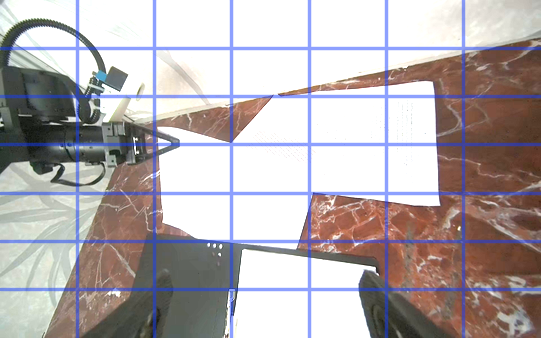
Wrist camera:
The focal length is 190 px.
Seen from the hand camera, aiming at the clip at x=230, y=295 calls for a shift down.
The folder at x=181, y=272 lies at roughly 39.1 centimeters from the camera.
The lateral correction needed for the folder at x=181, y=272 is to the left.
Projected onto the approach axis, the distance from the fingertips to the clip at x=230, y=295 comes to 14.2 centimeters.
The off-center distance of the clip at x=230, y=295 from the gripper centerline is 5.4 centimeters to the left.
